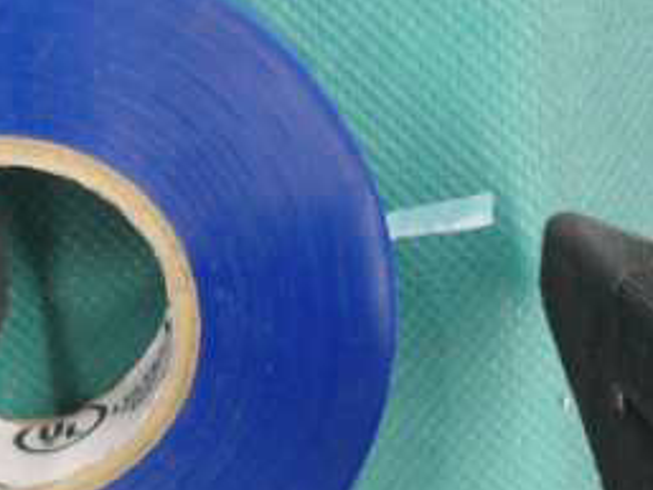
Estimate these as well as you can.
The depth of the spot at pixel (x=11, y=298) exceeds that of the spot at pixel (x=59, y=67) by 1.0 inches.
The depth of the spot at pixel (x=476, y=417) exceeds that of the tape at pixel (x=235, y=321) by 1.3 inches.
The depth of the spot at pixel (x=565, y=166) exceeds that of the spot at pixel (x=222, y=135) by 1.2 inches.
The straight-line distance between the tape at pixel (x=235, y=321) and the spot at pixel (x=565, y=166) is 1.9 inches.
